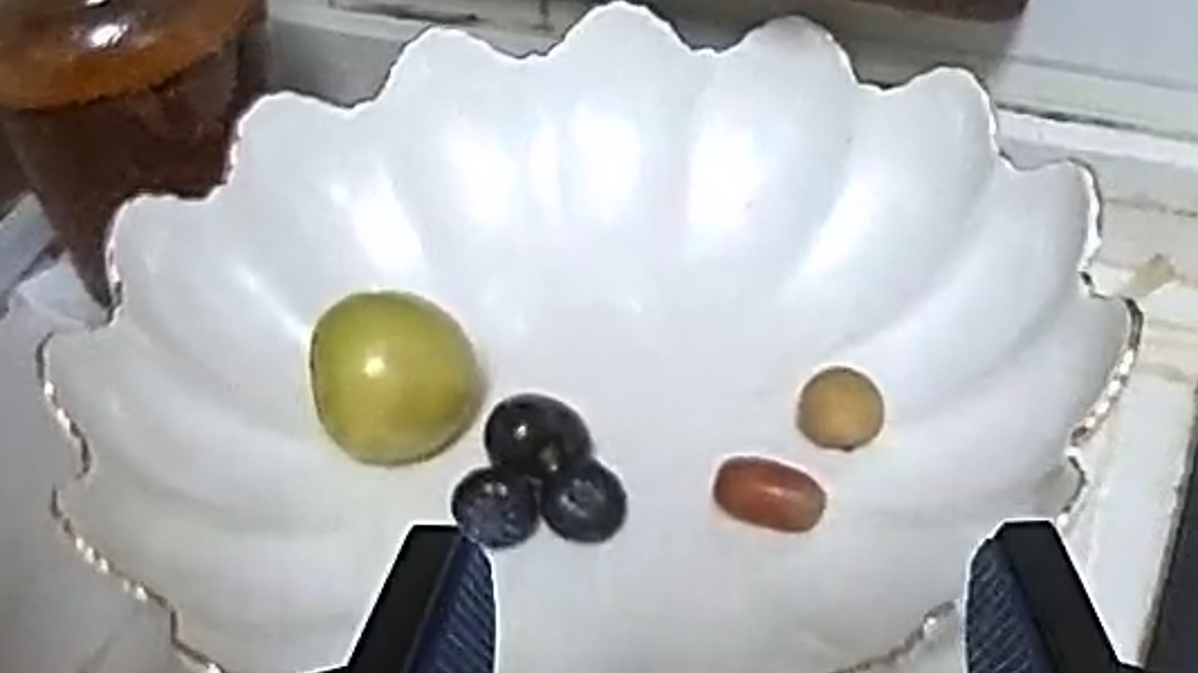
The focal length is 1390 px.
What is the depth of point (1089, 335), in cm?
33.8
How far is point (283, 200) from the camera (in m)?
0.424
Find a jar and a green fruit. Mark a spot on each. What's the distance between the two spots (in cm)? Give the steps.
Jar: at (117, 25), depth ≈ 39.4 cm
Green fruit: at (391, 360), depth ≈ 36.2 cm
Difference in the image plane ≈ 13.6 cm
Depth difference = 39.4 − 36.2 = 3.2 cm
Total distance = √(difference in the image plane² + depth difference²) = √(13.6² + 3.2²) = 14.0 cm
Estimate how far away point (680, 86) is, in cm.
46.4
